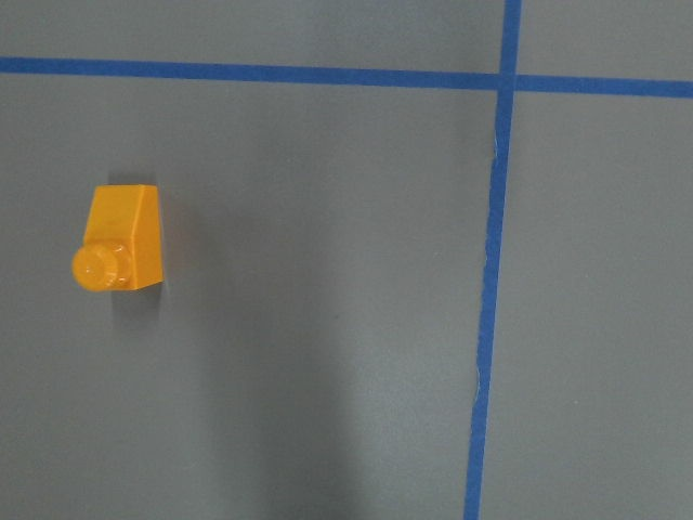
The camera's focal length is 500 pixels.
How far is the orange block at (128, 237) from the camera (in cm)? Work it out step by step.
True span ≈ 4.4 cm
Edges: (83, 239), (159, 236)
Apparent span = √((159 − 83)² + (239 − 236)²) = 76 px
Distance from the camera = focal length × true span / apparent span = 500 × 4.4 / 76 = 28.9 cm
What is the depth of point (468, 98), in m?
0.31
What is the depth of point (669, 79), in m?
0.30
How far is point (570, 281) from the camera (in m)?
0.32
